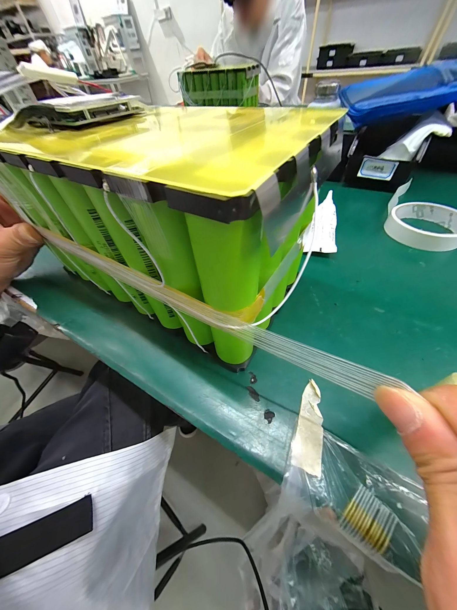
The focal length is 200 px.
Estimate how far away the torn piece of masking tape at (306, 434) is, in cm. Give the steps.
Endpoints: (311, 379), (307, 473)
Real size ≈ 6.8 cm
Apparent size = √((311 - 307)² + (473 - 379)²) = 94 px
Distance = focal length × real size / apparent size = 200 × 6.8 / 94 = 14.5 cm
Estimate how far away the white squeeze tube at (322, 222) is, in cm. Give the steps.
Endpoints: (330, 190), (330, 253)
Real size ≈ 9.1 cm
Apparent size = 253 - 190 = 63 px
Distance = focal length × real size / apparent size = 200 × 9.1 / 63 = 28.9 cm
